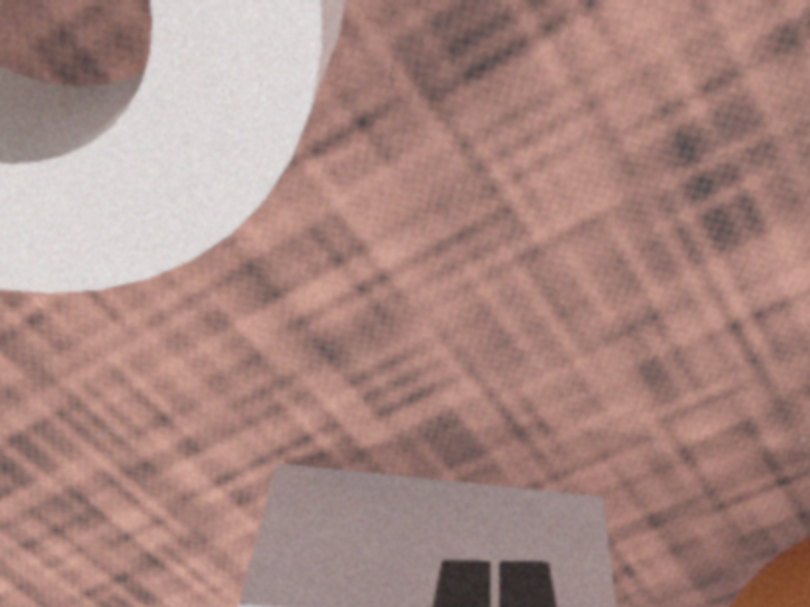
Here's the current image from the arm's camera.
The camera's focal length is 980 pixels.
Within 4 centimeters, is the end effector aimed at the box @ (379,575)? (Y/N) Y.
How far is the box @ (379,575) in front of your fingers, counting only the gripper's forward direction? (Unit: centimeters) 1.2 centimeters.
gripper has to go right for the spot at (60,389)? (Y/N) N.
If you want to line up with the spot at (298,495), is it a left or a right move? Left.
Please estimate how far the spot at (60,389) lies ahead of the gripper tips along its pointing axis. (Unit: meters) 0.030 meters.
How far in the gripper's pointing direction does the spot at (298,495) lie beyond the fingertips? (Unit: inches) 0.9 inches.
